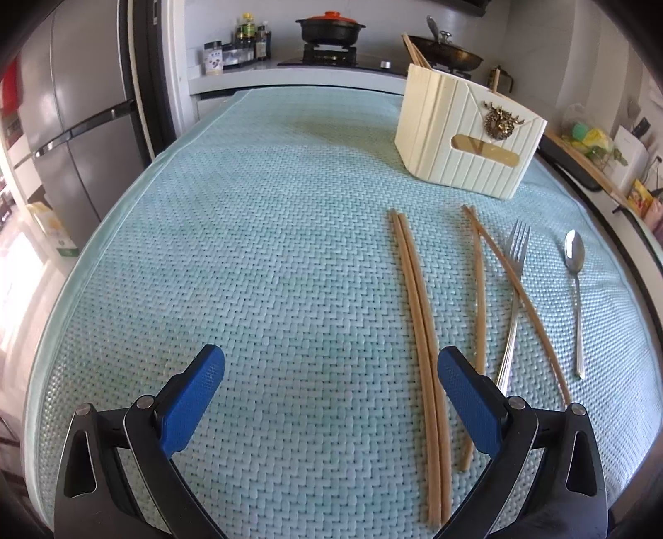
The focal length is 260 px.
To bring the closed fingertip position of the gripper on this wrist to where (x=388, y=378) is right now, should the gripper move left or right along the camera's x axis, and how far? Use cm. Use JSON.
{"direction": "right", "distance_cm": 3.2}

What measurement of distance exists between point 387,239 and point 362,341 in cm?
8.9

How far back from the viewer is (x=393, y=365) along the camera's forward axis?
133 mm

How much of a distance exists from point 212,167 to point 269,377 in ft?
0.80

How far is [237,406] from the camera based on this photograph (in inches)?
4.42

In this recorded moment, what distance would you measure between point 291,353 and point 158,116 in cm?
76.7

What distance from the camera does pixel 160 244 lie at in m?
0.18

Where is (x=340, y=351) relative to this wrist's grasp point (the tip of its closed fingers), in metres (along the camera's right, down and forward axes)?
(0.006, 0.008, 0.006)

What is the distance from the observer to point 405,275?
0.564 ft

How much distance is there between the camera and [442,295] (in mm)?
165

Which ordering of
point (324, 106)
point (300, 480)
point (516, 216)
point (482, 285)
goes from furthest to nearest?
point (324, 106) > point (516, 216) > point (482, 285) > point (300, 480)

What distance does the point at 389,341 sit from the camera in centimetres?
14.2

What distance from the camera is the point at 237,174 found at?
0.25 m

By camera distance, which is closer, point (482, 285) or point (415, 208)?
point (482, 285)

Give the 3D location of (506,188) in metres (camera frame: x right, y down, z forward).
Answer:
(0.219, -0.107, 0.247)

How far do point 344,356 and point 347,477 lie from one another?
0.07m

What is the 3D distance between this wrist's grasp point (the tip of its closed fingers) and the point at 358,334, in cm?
2.2

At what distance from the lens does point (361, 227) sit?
0.661 ft

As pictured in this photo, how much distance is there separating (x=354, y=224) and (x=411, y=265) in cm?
5.7

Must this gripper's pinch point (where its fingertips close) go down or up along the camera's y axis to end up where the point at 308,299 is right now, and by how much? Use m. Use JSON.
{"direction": "up", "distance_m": 0.019}

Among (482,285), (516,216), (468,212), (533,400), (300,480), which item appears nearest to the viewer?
(300,480)

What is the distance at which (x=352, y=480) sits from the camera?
0.09 metres

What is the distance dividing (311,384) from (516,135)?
0.30 meters

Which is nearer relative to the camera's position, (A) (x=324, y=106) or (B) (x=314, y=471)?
(B) (x=314, y=471)

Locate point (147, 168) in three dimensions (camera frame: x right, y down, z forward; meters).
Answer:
(-0.244, -0.142, 0.258)

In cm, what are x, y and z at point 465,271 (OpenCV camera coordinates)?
(10.6, -0.3, 18.0)
